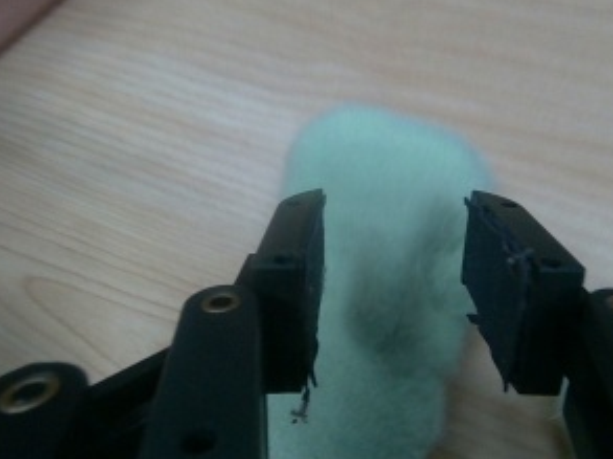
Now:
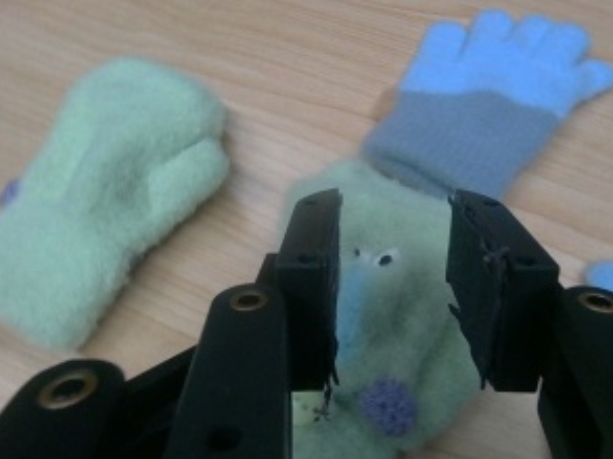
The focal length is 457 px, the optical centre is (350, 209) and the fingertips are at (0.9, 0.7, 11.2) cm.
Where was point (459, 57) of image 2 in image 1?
out of view
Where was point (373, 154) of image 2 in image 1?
out of view
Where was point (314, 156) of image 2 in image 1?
[592, 213]
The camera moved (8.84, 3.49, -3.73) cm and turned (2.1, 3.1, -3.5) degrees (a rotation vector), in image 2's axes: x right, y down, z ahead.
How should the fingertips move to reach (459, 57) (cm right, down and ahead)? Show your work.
Match in image 1: out of view, so can't triangulate
Depth ≈ 21.7 cm
Right of the camera = (x − centre x) × depth / focal length = (459 − 350) × 21.7 / 457 = 5.2 cm
Down from the camera = (y − centre y) × depth / focal length = (57 − 209) × 21.7 / 457 = -7.2 cm
From the fingertips = (right, down, depth) − fingertips = (5.2, -7.2, 21.7) − (0.9, 0.7, 11.2) = (4.3, -7.9, 10.5) cm
Would closing now pinch that exact spot? no
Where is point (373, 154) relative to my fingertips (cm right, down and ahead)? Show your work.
Match in image 1: out of view, so can't triangulate
Depth ≈ 17.9 cm
Right of the camera = (x − centre x) × depth / focal length = (373 − 350) × 17.9 / 457 = 0.9 cm
Down from the camera = (y − centre y) × depth / focal length = (154 − 209) × 17.9 / 457 = -2.2 cm
From the fingertips = (right, down, depth) − fingertips = (0.9, -2.2, 17.9) − (0.9, 0.7, 11.2) = (0.0, -2.9, 6.7) cm
Would closing now pinch that exact spot? no
